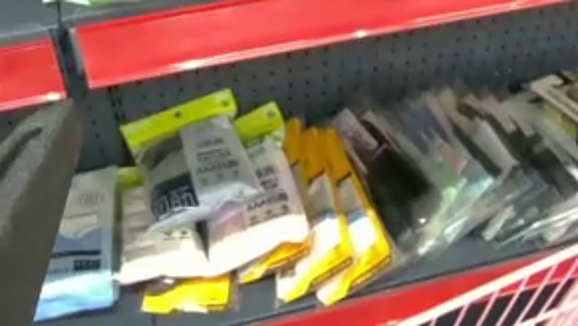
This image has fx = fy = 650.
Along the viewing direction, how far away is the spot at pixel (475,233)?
78 centimeters.
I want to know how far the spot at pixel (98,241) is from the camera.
74 centimeters.
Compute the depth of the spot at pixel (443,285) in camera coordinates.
75 centimeters.
